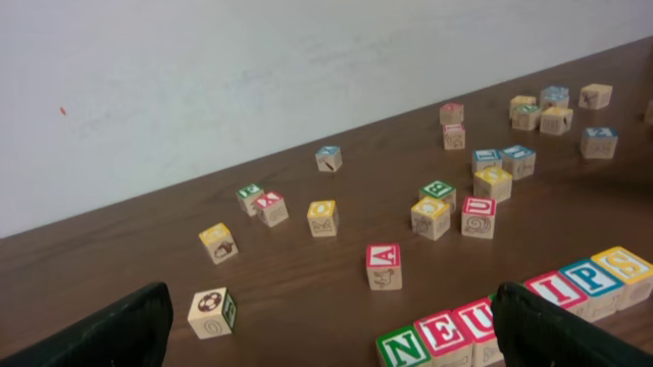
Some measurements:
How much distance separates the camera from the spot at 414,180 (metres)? 0.450
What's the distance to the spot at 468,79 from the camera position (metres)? 0.675
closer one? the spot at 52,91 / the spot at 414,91 spot at 52,91
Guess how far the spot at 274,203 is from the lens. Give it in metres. 0.410
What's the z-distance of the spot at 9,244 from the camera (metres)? 0.524
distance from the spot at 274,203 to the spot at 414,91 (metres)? 0.393
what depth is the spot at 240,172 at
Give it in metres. 0.578
